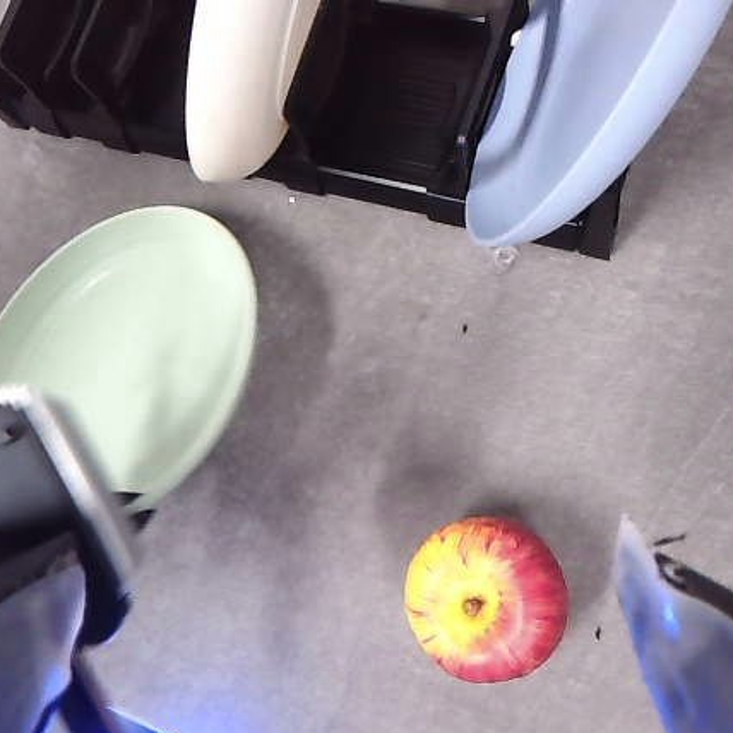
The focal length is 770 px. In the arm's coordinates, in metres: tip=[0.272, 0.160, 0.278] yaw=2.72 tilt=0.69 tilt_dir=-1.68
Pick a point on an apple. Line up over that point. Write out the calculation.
Apple: pixel (485, 600)
Going straight down, the gripper lands at: (474, 599)
Gap right in the image ~ 0.004 m
Gap up in the image ~ 0.000 m
Image right, in the arm's axes = (cos(yaw), sin(yaw)) = (cos(2.72), sin(2.72)) = (-0.912, 0.409)
Image up, in the arm's axes = (-sin(yaw), cos(yaw)) = (-0.409, -0.912)
Move = gap right * image right + gap up * image up = 0.004 * (-0.912, 0.409) + 0.000 * (-0.409, -0.912) = (-0.004, 0.002) m
Target = tip + move = (0.272, 0.160) + (-0.004, 0.002) = (0.268, 0.162) m
Distance to move = sqrt((-0.004)**2 + 0.002**2) = 0.004 m
Lined up already (within 0.02 m)? 0.004 < 0.02, so yes
